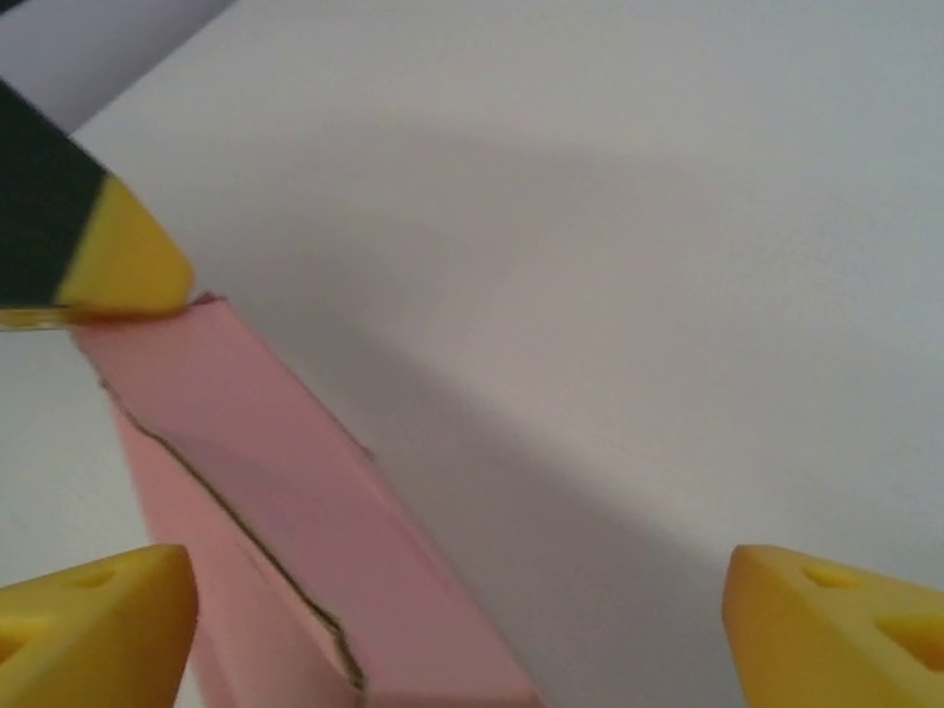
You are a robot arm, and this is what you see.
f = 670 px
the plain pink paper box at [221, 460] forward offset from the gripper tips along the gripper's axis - 1.8 in
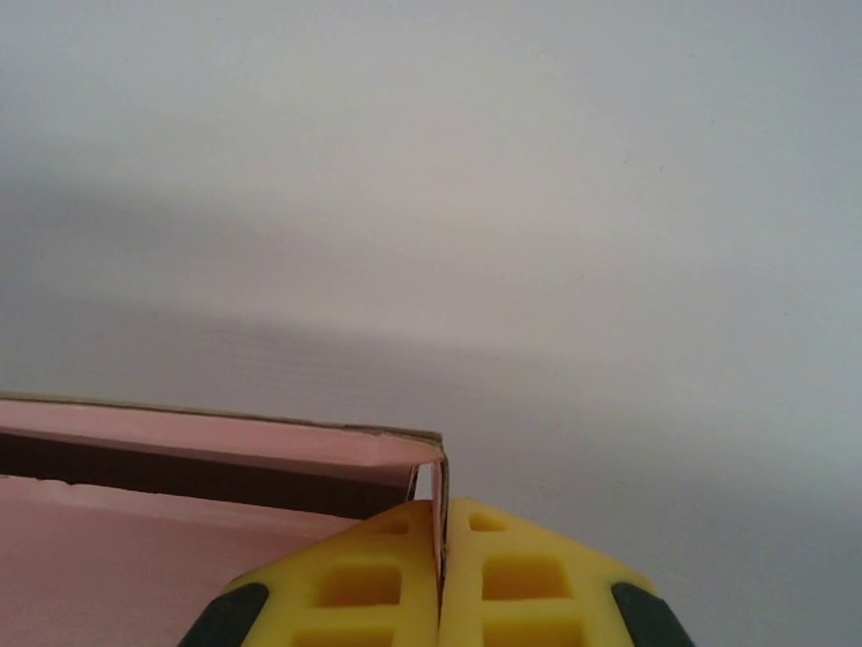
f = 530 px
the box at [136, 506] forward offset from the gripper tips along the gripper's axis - 1.3 in
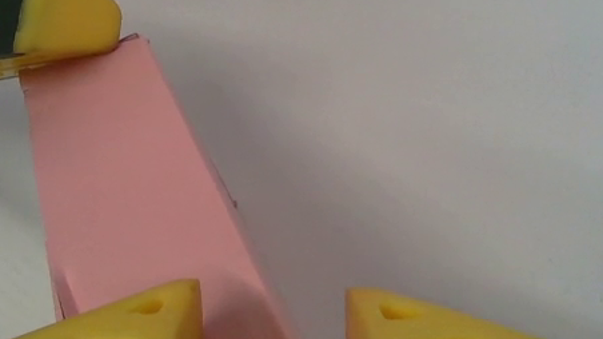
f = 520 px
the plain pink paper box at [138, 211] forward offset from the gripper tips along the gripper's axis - 1.5 in
